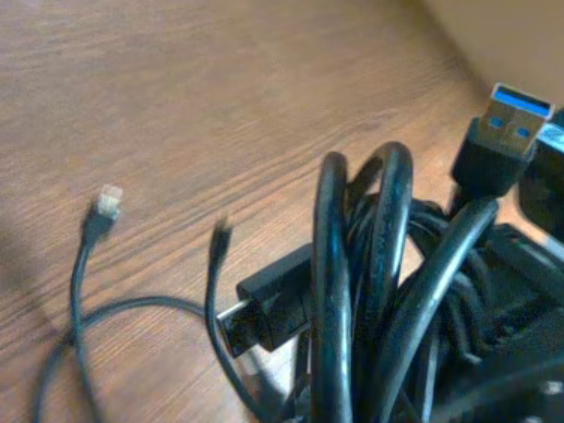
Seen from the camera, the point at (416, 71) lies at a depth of 28.3 inches.
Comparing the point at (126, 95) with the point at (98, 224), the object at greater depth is the point at (126, 95).
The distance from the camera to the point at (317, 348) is 3.2 inches.
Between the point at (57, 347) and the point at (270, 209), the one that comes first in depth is the point at (57, 347).
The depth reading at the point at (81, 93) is 15.1 inches.
